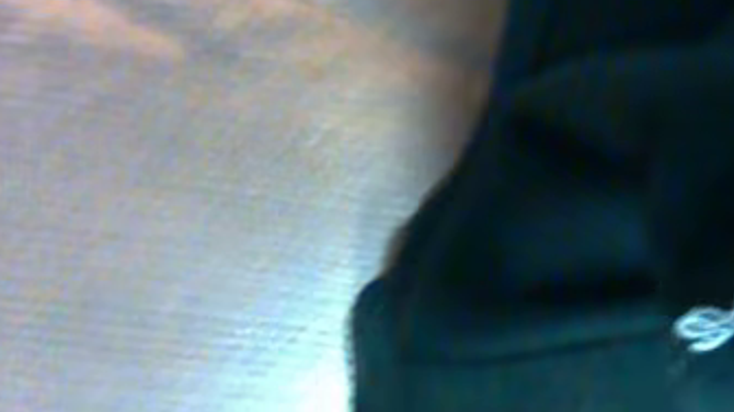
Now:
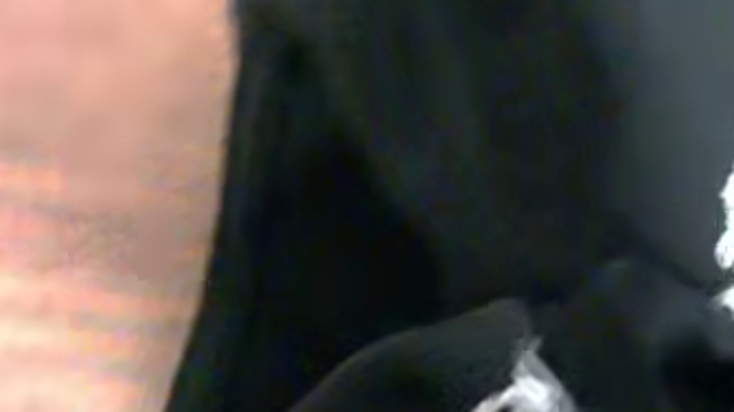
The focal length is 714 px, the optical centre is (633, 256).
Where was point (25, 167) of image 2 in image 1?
out of view
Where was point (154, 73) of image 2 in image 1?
out of view
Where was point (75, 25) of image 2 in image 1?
out of view
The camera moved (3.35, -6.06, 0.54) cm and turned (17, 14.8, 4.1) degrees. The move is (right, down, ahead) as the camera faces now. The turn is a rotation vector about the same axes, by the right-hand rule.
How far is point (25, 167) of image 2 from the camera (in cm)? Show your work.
In image 1: out of view, so can't triangulate
Estimated depth ~ 14.8 cm
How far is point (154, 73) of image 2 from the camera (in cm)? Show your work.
In image 1: out of view, so can't triangulate
Estimated depth ~ 15.9 cm
